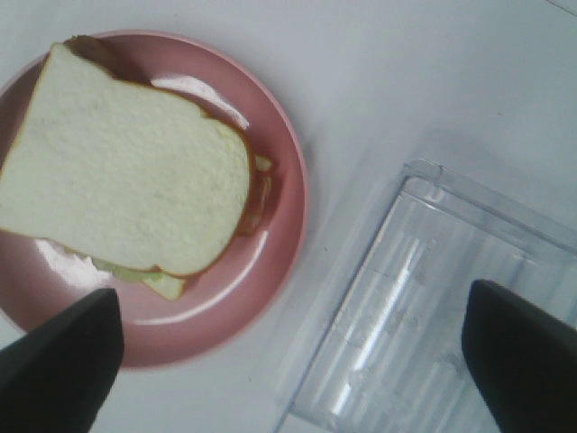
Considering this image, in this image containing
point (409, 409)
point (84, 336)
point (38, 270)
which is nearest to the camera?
point (84, 336)

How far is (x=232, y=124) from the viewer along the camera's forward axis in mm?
268

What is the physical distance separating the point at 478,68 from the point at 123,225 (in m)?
0.251

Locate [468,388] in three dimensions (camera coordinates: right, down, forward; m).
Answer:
(0.044, 0.046, 0.111)

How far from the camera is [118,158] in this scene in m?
0.258

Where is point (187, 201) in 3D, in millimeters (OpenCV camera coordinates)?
(-59, 1, 263)

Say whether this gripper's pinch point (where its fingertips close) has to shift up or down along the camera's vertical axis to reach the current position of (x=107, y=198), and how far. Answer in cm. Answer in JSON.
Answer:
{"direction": "up", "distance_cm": 3.3}

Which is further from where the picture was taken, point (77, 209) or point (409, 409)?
point (409, 409)

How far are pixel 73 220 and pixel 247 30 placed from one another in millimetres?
160

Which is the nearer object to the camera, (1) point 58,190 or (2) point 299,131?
(1) point 58,190

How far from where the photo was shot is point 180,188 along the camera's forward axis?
26.2 centimetres

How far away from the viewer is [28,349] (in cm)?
8.2

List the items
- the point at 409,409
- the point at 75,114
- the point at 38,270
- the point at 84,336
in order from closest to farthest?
1. the point at 84,336
2. the point at 75,114
3. the point at 38,270
4. the point at 409,409

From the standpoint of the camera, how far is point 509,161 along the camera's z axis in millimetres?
310

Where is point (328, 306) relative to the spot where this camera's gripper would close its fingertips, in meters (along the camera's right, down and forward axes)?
(0.027, 0.040, 0.185)

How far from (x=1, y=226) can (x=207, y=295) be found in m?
0.125

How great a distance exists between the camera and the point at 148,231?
0.266 meters

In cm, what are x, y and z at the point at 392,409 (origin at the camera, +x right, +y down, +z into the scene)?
(7.1, 14.3, 31.1)

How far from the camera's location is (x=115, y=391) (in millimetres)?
299

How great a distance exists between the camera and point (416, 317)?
0.310 metres

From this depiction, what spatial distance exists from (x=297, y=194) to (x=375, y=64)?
10.4cm

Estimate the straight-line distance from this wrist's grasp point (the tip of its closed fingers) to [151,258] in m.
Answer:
0.168

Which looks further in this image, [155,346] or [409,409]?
[409,409]

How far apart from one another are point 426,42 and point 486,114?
63 millimetres

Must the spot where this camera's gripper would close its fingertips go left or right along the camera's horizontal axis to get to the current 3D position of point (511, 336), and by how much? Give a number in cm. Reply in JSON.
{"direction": "right", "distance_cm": 4.7}

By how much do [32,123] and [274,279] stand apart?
0.164 meters

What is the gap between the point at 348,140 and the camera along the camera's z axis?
0.994 ft
